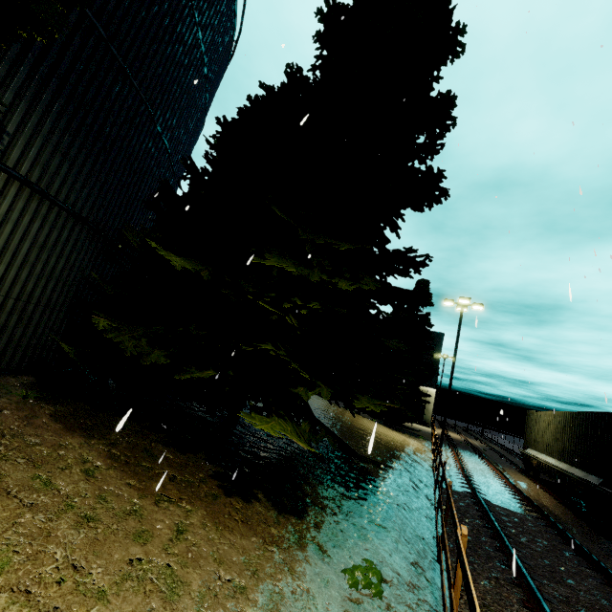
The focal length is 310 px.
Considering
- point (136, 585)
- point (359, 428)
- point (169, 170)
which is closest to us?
point (136, 585)

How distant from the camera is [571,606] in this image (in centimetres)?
514

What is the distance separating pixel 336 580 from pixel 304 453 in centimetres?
398

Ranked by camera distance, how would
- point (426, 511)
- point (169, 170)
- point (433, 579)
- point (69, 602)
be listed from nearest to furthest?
point (69, 602)
point (433, 579)
point (426, 511)
point (169, 170)

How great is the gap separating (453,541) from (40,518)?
7563 mm

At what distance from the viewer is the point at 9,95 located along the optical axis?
446cm

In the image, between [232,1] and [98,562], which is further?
[232,1]

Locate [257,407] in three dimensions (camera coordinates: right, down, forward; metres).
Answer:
(-0.78, 1.64, 4.93)

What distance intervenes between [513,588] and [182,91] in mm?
12974

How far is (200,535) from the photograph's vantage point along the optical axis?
3520 mm

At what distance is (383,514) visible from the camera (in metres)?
5.79

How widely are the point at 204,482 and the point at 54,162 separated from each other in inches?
231

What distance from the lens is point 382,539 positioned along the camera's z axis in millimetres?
4934

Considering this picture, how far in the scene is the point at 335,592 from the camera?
3.55 meters

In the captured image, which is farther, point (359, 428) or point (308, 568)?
point (359, 428)

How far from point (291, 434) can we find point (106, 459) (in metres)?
2.54

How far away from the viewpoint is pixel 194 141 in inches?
433

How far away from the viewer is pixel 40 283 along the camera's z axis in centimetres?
552

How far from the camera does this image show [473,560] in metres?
5.93

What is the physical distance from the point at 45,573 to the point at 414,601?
4264 millimetres

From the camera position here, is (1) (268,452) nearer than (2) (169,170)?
Yes

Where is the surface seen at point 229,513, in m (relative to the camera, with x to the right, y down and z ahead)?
(-1.02, 2.80, 4.12)

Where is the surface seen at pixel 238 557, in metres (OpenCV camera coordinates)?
(-0.76, 2.83, 3.46)
